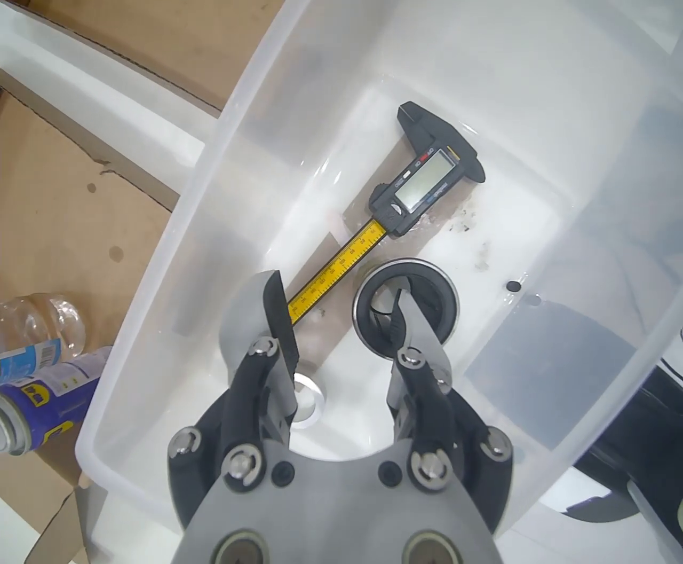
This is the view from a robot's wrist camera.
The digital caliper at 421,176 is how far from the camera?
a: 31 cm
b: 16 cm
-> b
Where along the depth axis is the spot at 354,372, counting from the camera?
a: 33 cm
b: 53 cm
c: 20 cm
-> c
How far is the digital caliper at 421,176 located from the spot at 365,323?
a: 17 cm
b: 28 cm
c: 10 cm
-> c
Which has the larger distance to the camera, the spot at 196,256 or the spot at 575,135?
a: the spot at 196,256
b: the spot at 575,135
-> b
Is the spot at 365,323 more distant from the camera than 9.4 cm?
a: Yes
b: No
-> a
